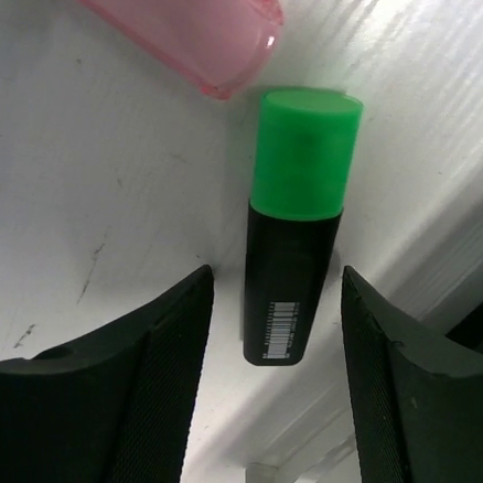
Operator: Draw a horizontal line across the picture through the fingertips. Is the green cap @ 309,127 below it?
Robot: No.
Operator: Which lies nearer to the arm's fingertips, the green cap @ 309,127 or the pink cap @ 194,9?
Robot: The green cap sits closer.
